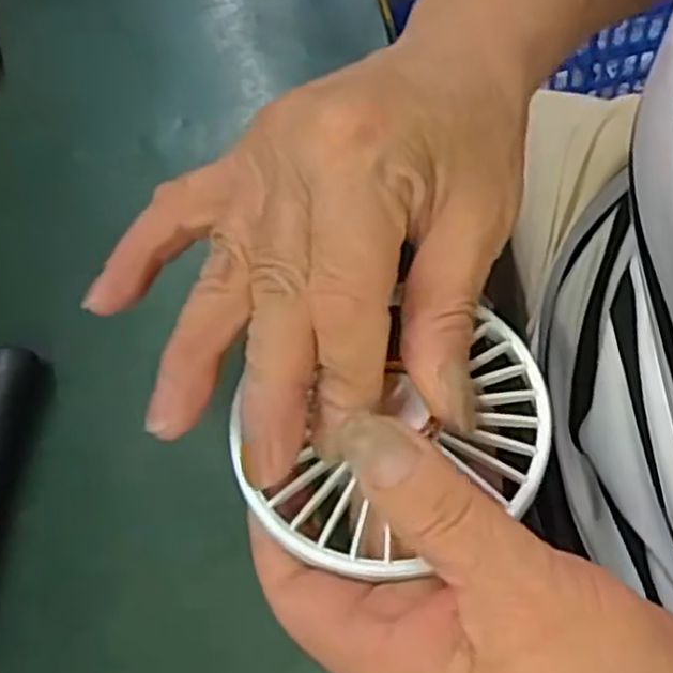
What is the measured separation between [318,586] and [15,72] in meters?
0.252

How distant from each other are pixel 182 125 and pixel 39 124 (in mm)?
59

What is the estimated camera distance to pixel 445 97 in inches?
8.36

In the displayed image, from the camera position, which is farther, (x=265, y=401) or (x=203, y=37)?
(x=203, y=37)

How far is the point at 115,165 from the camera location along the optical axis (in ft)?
1.108

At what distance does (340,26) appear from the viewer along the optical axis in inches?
13.06

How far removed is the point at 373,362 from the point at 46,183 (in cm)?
19.7

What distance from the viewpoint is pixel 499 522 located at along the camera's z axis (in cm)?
18.3

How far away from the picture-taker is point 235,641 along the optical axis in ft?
0.942

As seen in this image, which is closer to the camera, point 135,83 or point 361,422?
point 361,422

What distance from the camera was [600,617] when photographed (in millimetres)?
174

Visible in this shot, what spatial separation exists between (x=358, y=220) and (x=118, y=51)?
0.192m

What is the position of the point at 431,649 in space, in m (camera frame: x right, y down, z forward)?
(0.022, 0.071, 0.184)

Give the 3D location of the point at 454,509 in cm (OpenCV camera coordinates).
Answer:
(2.7, 4.0, 18.5)

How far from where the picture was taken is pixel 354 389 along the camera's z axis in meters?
0.211

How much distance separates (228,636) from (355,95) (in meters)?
0.187

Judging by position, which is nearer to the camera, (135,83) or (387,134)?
(387,134)

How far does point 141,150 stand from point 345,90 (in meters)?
0.149

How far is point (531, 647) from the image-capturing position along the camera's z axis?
175 millimetres

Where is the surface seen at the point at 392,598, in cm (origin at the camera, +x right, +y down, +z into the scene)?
(1.4, 6.5, 20.1)

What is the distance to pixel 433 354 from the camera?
21.2 cm
